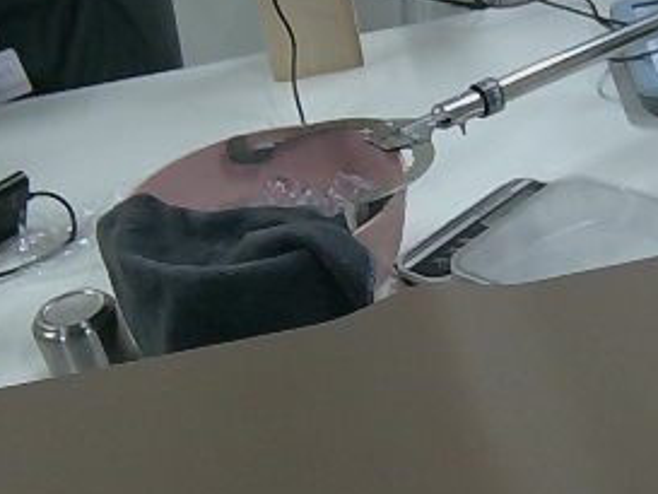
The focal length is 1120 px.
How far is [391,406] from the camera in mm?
524

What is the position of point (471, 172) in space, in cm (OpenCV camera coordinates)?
(11.6, -6.1, 91.6)

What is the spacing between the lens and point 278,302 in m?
0.663

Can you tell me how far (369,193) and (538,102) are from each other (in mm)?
341

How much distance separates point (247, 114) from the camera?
110.7 centimetres

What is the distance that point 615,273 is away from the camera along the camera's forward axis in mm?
577

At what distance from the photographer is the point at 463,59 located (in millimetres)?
1122

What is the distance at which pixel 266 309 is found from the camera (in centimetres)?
66.7

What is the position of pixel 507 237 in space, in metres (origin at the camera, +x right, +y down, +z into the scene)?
(0.121, -0.007, 0.755)

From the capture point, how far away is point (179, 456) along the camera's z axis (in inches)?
20.78

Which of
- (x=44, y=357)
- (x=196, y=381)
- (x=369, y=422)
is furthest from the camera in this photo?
(x=44, y=357)

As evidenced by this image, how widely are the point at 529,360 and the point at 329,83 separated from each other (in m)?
0.645

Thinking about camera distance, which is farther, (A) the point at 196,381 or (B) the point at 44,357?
(B) the point at 44,357

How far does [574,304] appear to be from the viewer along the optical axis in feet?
1.844

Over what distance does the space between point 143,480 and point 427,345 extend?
14.9 cm

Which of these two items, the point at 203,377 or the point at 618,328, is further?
the point at 203,377

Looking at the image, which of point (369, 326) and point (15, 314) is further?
point (15, 314)

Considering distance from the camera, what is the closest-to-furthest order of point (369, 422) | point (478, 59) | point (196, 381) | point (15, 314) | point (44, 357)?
point (369, 422)
point (196, 381)
point (44, 357)
point (15, 314)
point (478, 59)

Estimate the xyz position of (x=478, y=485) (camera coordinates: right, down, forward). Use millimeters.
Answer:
(63, 101, 468)

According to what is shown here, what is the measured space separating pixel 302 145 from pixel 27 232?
28.2 centimetres

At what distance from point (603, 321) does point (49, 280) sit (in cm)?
49.7

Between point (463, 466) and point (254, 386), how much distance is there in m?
0.127

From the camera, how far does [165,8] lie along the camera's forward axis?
147.8 centimetres
